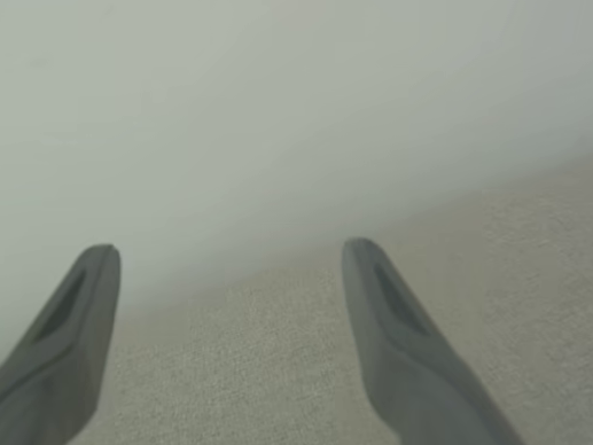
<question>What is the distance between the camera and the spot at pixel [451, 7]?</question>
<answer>514 millimetres</answer>
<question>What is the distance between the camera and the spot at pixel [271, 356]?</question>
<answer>334 millimetres</answer>
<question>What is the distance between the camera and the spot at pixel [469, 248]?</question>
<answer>378 millimetres</answer>
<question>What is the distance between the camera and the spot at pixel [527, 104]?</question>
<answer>580 millimetres</answer>
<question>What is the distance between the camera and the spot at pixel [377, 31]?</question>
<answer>510 millimetres</answer>
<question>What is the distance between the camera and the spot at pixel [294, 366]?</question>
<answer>322 millimetres</answer>
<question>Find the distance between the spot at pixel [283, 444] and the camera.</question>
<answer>278 millimetres</answer>
